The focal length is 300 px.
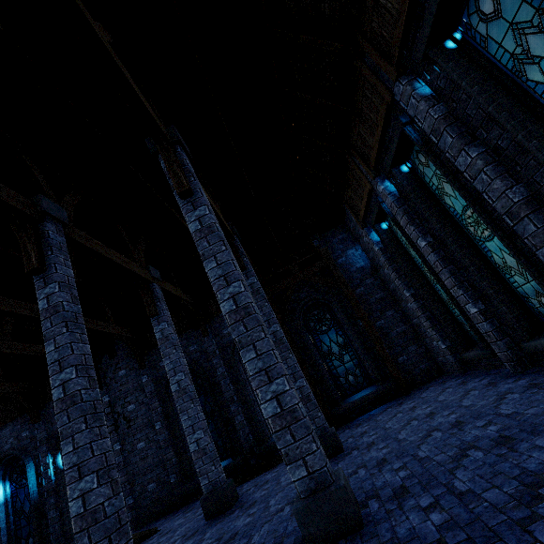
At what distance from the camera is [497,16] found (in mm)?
4057

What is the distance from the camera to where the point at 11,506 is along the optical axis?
479 inches

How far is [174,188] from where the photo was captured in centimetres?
571

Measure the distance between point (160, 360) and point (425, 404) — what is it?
10.0m

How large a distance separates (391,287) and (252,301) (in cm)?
835

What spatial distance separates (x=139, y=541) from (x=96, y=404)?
6642 mm

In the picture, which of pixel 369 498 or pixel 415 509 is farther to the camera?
pixel 369 498

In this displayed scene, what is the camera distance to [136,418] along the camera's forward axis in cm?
1204

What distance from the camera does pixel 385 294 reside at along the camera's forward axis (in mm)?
11923

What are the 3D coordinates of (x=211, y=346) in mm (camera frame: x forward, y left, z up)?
(12411, 2507, -3101)

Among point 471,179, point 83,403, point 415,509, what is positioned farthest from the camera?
point 471,179

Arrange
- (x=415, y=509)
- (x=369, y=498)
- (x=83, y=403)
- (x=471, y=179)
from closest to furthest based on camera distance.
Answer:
(x=415, y=509) → (x=369, y=498) → (x=83, y=403) → (x=471, y=179)

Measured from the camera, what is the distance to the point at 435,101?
531 centimetres

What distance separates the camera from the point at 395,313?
38.1ft

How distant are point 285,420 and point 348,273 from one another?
362 inches

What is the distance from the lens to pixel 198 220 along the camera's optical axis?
5.37 meters

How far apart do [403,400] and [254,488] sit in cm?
527

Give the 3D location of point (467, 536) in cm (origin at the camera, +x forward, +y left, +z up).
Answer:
(252, -168, -228)

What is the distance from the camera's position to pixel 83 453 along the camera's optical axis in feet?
14.3

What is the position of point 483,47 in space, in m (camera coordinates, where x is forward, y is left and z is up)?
(4.42, -3.08, 3.27)

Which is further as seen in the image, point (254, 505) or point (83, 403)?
point (254, 505)

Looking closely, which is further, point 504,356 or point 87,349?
point 504,356

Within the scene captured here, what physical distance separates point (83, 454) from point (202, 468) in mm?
4155
